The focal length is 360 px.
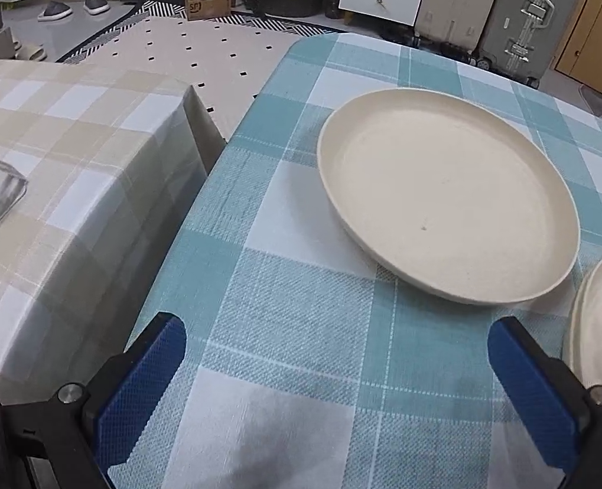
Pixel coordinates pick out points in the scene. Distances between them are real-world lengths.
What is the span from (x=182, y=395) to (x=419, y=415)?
13.3 cm

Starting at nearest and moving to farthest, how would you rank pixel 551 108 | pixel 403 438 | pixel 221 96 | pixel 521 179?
pixel 403 438 < pixel 521 179 < pixel 551 108 < pixel 221 96

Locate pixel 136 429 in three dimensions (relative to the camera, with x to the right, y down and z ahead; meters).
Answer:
(-0.043, 0.049, 0.078)

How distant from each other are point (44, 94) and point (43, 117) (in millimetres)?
88

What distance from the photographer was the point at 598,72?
169.9 cm

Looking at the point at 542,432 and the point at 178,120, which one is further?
the point at 178,120

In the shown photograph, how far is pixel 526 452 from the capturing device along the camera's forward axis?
16.7cm

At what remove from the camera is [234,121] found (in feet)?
3.72

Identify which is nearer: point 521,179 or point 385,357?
point 385,357

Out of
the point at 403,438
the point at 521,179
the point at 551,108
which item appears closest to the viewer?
the point at 403,438

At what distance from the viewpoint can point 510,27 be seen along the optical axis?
52.53 inches

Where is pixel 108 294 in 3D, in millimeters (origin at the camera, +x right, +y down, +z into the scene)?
(-257, 71, 434)

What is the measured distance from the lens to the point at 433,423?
18.2cm

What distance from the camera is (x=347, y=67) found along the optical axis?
0.39 metres

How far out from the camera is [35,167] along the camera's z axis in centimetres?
39.2

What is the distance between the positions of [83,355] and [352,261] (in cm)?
37.5

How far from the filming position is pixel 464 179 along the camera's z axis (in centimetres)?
28.5

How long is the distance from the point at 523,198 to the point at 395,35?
1759 millimetres

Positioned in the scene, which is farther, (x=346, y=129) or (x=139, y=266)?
(x=139, y=266)

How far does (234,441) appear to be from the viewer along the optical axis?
0.17m

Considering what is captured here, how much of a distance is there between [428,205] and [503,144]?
4.99 inches

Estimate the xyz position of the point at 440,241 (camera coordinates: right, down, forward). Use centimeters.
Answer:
(10.0, -0.1, 24.9)

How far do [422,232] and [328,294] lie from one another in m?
0.09
